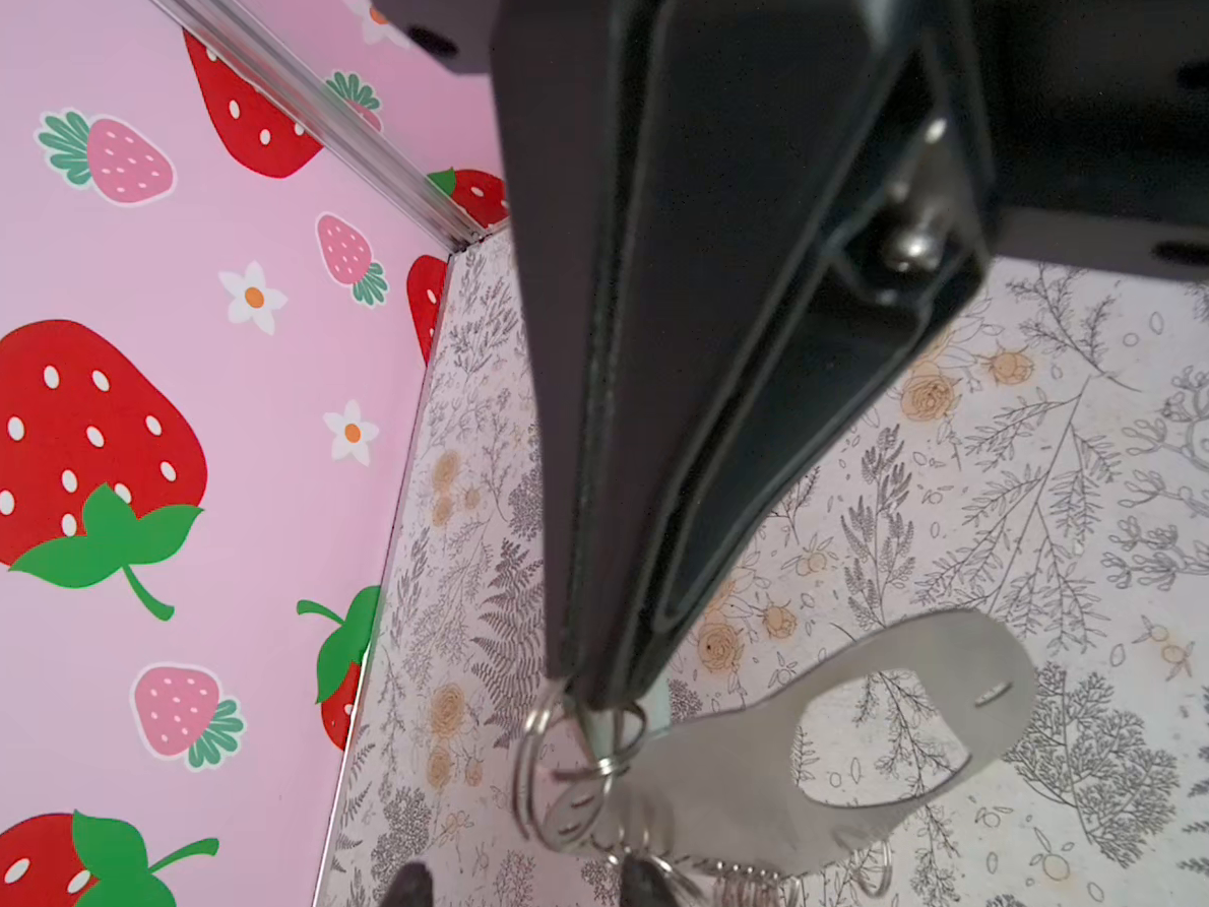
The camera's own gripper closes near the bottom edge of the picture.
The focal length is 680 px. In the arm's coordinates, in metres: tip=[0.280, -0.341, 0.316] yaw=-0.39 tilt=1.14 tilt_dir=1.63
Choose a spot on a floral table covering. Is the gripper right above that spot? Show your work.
Floral table covering: pixel (1166, 605)
Where the gripper would land: (1011, 895)
Offset right in the image ≈ 0.086 m
Offset up in the image ≈ 0.100 m
Image right, in the arm's axes = (cos(yaw), sin(yaw)) = (cos(-0.39), sin(-0.39)) = (0.925, -0.380)
Image up, in the arm's axes = (-sin(yaw), cos(yaw)) = (0.380, 0.925)
Move = offset right × image right + offset up × image up = 0.086 × (0.925, -0.380) + 0.100 × (0.380, 0.925) = (0.118, 0.060) m
Goal = tip + move = (0.280, -0.341) + (0.118, 0.060) = (0.398, -0.281) m
Length of the move = √(0.118² + 0.060²) = 0.132 m
Lined up (within 0.02 m)? 0.132 ≥ 0.02, so no
